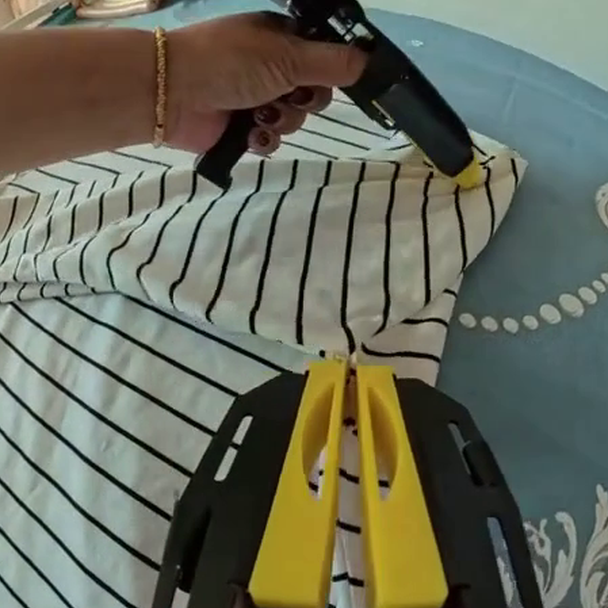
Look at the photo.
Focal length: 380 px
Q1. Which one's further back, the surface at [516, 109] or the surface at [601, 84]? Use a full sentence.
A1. As for the surface at [516, 109] and the surface at [601, 84], the farther away is the surface at [601, 84].

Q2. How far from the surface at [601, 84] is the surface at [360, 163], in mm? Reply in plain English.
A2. Straight-line distance, the surface at [360, 163] to the surface at [601, 84]: 498 mm.

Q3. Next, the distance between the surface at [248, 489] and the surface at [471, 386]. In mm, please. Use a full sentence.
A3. The distance of the surface at [248, 489] from the surface at [471, 386] is about 168 mm.

